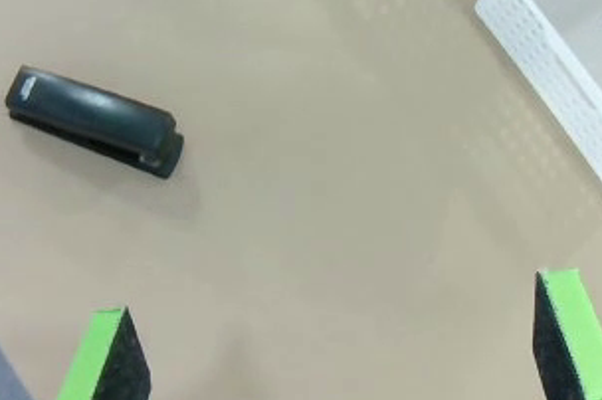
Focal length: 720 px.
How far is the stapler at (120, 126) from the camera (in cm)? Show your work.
Actual span ≈ 11.9 cm
Opposite edges: (13, 84), (180, 151)
Apparent span = √((180 − 13)² + (151 − 84)²) = 180 px
Depth = focal length × actual span / apparent span = 720 × 11.9 / 180 = 47.6 cm
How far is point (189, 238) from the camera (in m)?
0.472
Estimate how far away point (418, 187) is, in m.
0.510
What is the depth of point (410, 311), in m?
0.480
